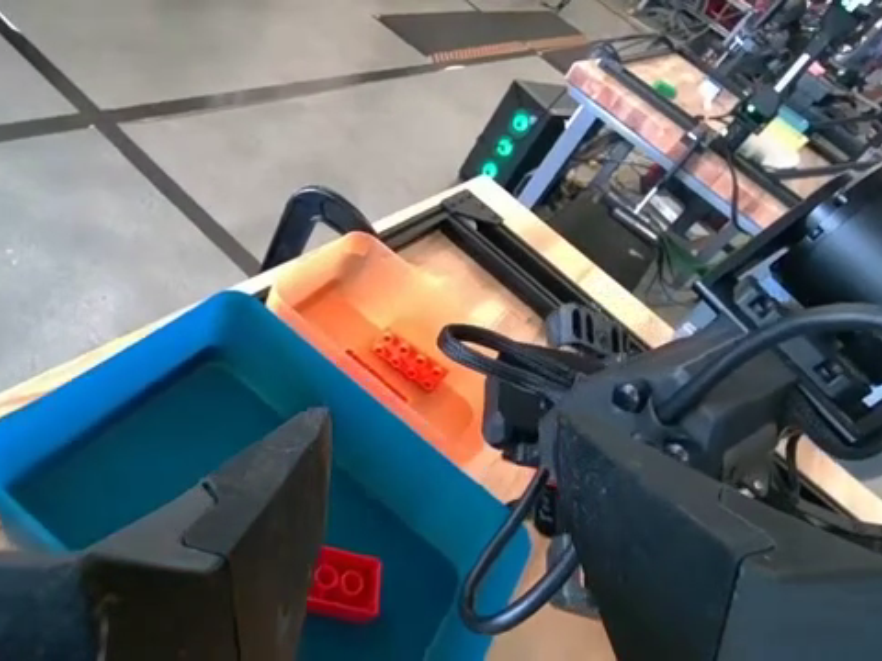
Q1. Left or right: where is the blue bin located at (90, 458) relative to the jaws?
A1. Left

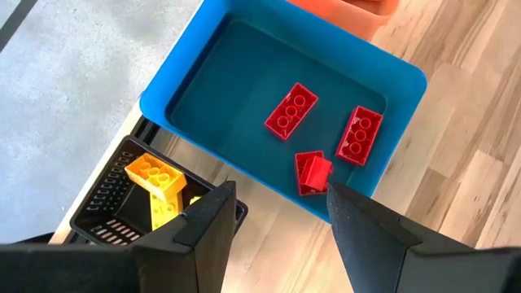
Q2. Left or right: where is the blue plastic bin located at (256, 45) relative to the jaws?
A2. Left

